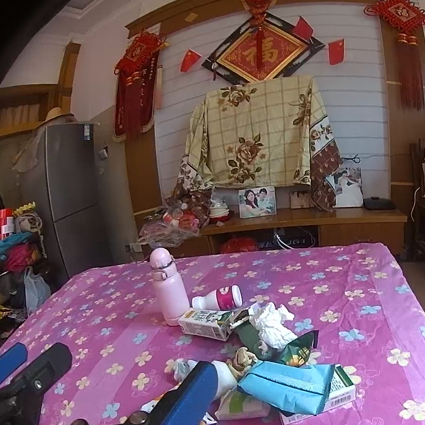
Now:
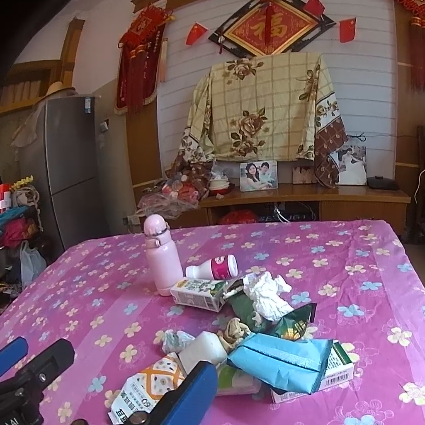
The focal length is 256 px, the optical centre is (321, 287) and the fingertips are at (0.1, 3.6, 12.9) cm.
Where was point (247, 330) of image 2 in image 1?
[254, 358]
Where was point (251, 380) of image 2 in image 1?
[260, 405]
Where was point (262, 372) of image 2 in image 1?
[270, 397]
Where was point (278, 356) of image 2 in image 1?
[284, 382]
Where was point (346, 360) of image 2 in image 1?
[349, 382]
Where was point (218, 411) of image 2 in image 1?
out of view
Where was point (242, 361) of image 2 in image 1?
[251, 388]
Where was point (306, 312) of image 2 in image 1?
[309, 338]
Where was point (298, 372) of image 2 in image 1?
[304, 396]
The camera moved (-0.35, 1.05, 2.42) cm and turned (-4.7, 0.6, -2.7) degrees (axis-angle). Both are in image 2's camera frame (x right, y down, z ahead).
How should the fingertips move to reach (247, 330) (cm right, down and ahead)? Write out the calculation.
In image 1: (254, 358)
Lens distortion: small
With the camera's turn undone = (254, 358) rotated by (4.7, -0.6, 2.7) degrees = (250, 333)
Disparity in x = 250 - 247 = 3 px, too small to triangulate
Depth by eye ≈ 33.5 cm
Right of the camera ≈ -10.1 cm
Down from the camera ≈ 5.8 cm
From the fingertips = (right, down, depth) - fingertips = (-10.1, 5.8, 33.5) - (0.1, 3.6, 12.9) = (-10.2, 2.2, 20.6) cm
Would the fingertips close on that exact spot? no
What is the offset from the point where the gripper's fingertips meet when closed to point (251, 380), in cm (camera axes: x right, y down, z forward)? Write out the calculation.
In image 1: (260, 405)
Lens distortion: too large to triangulate
Depth by eye ≈ 26.4 cm
Right of the camera ≈ -7.8 cm
Down from the camera ≈ 10.4 cm
From the fingertips = (right, down, depth) - fingertips = (-7.8, 10.4, 26.4) - (0.1, 3.6, 12.9) = (-7.9, 6.8, 13.5) cm
Would the fingertips close on that exact spot? no
